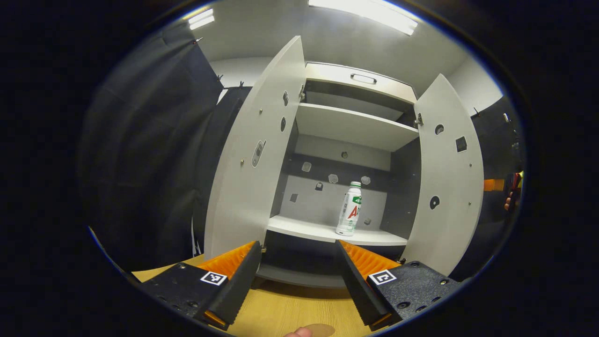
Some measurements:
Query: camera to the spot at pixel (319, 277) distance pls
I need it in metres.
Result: 0.408 m
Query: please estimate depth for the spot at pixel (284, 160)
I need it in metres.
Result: 0.508 m
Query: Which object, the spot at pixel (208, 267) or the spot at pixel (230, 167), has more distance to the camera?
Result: the spot at pixel (230, 167)
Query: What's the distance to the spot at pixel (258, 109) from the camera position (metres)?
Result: 0.204 m
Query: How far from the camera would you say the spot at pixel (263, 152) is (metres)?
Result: 0.269 m
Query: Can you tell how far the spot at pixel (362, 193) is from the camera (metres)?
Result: 0.641 m
